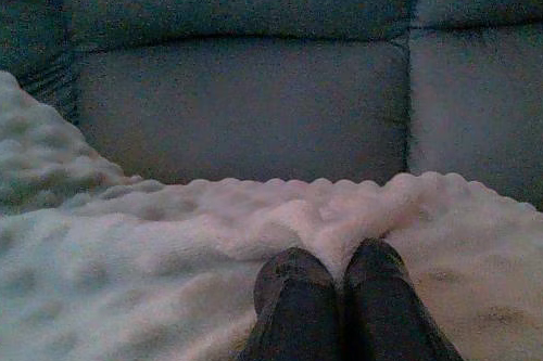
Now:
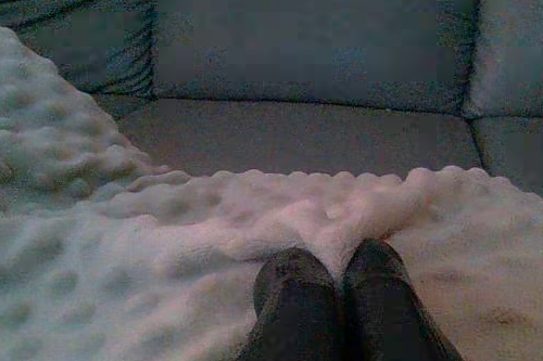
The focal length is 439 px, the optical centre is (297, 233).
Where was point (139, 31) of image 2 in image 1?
hidden
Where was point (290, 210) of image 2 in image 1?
moved
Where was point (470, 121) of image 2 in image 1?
hidden
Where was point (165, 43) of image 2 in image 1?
hidden
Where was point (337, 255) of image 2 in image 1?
moved
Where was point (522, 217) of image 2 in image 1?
moved
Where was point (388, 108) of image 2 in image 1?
hidden
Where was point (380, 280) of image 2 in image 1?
on the gripper
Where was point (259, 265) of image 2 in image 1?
moved
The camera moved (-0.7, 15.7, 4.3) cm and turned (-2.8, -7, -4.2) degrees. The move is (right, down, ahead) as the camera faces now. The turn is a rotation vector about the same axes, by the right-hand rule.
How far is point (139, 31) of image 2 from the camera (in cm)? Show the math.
Same point in image 1: hidden, so can't triangulate
Depth by eye ~ 77.2 cm
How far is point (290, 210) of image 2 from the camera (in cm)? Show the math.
Same point in image 1: it moved, so can't triangulate
Depth by eye ~ 11.9 cm
